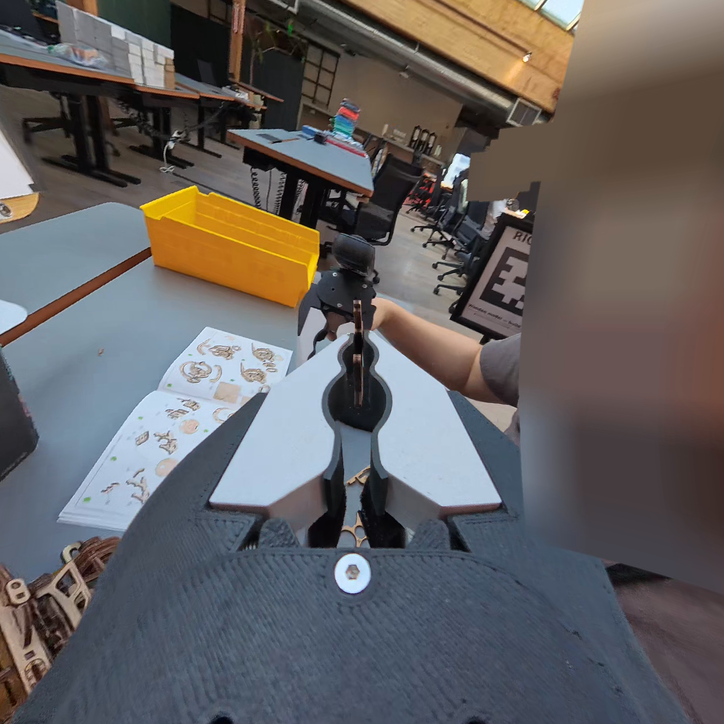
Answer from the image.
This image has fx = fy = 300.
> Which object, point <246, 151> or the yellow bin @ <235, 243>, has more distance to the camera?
Point <246, 151> is farther.
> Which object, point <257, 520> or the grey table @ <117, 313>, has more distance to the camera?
The grey table @ <117, 313> is farther.
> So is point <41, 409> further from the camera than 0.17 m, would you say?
Yes
